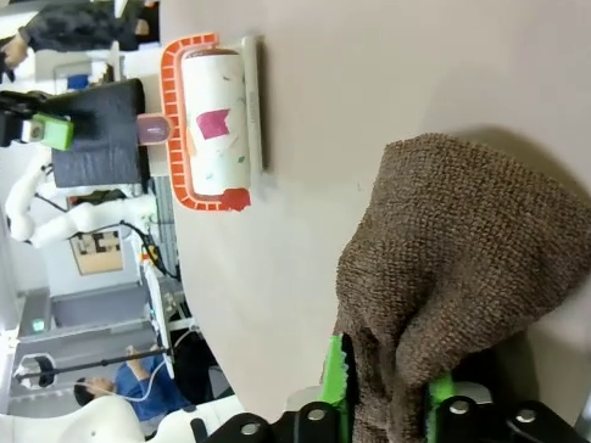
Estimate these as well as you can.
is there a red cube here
no
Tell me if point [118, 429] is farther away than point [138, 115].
yes
